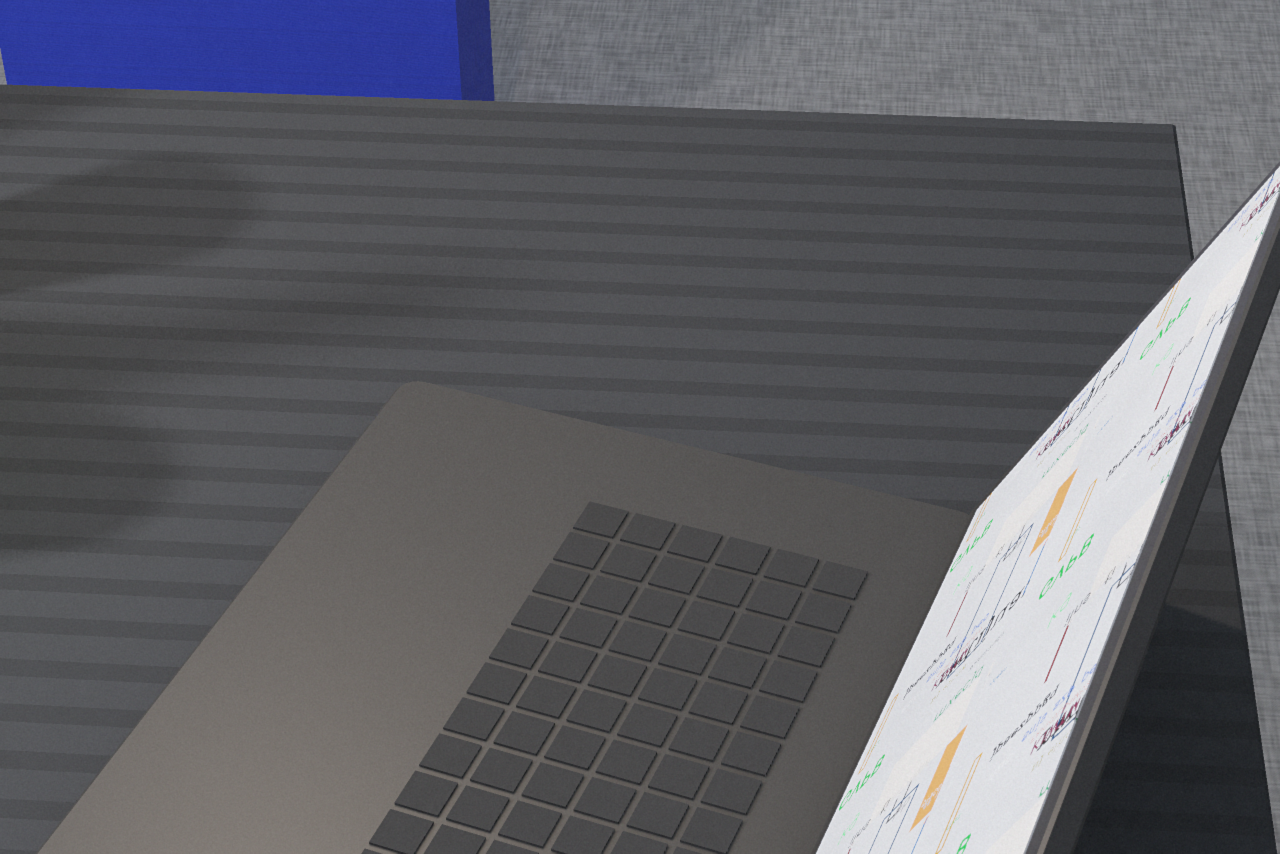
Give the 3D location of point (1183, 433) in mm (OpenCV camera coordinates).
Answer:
(151, 2, 732)

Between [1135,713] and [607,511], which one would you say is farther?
[607,511]

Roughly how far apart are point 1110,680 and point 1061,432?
0.926 ft

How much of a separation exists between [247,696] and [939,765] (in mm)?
278

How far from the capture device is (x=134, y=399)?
1.075 meters

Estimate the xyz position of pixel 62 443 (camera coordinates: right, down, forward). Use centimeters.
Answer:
(-23.1, 0.7, 105.3)

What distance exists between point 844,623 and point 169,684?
24.1 centimetres

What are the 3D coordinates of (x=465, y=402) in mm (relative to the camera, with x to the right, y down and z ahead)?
(-70, -10, 1051)

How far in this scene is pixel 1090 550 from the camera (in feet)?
2.457

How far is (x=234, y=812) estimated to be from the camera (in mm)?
878

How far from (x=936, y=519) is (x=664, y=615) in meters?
0.116

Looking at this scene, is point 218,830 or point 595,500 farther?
point 595,500

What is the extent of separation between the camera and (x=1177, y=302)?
2.842 ft

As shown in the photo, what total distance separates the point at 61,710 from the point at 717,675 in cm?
23.3

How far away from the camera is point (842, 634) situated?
3.091 ft

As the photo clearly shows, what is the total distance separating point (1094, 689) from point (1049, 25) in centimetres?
249.0

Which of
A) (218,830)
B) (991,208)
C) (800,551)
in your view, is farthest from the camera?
(991,208)

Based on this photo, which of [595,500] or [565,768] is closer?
[565,768]

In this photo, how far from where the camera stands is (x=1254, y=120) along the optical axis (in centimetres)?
288.3

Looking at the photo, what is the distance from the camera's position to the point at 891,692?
35.81 inches

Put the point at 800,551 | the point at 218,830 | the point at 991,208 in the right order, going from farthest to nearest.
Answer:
the point at 991,208
the point at 800,551
the point at 218,830

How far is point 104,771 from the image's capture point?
89.3 cm

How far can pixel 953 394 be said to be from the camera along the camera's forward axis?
3.515 feet
